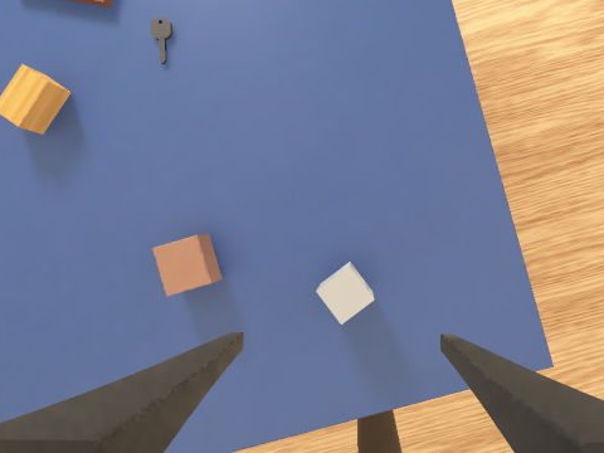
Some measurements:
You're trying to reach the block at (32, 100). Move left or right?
left

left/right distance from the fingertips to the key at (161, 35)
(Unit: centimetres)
left: 17.4cm

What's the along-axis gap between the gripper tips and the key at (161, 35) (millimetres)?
151mm

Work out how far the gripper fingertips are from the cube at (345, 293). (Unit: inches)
4.6in

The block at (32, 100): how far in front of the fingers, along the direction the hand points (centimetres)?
13.4cm

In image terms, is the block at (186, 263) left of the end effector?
yes

